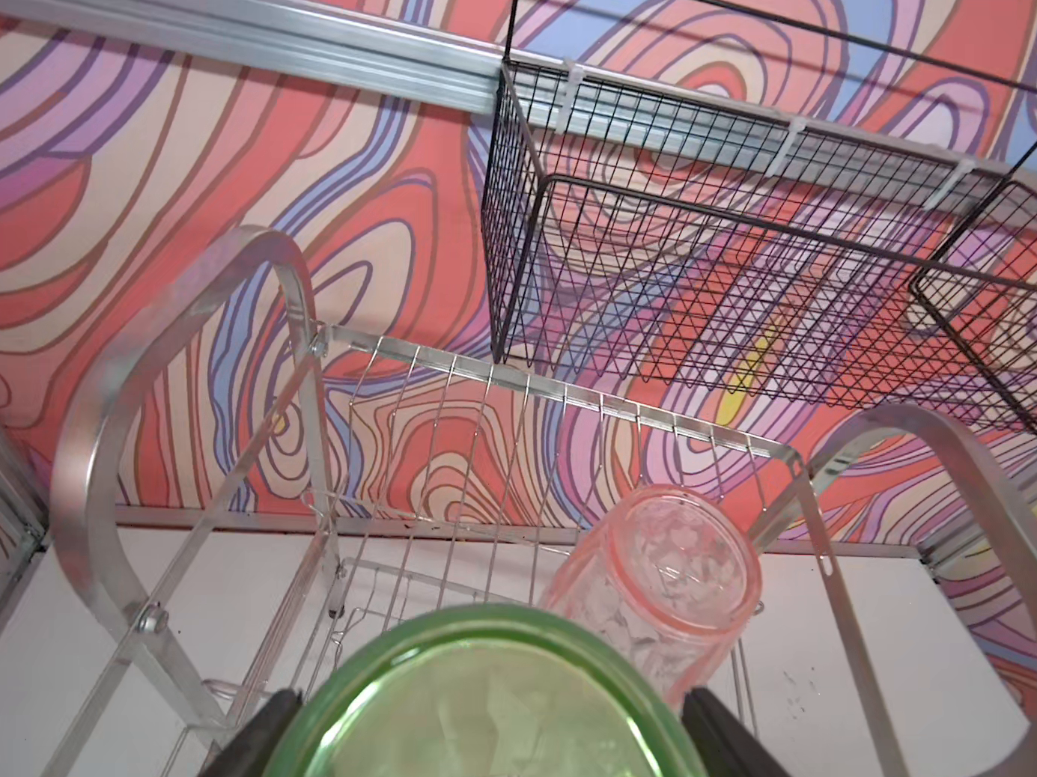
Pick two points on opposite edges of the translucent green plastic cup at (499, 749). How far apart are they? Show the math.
Real size ≈ 6.3 cm
Opposite edges: (275, 749), (693, 749)
Apparent size = 693 - 275 = 418 px
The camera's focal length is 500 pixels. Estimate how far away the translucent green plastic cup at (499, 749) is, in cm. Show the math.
Distance from the camera = focal length × real size / apparent size = 500 × 6.3 / 418 = 7.5 cm
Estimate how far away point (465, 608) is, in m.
0.088
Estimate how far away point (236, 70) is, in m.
0.317
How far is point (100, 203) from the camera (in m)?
0.362
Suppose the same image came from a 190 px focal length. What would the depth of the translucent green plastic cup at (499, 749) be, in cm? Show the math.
Distance from the camera = focal length × real size / apparent size = 190 × 6.3 / 418 = 2.9 cm
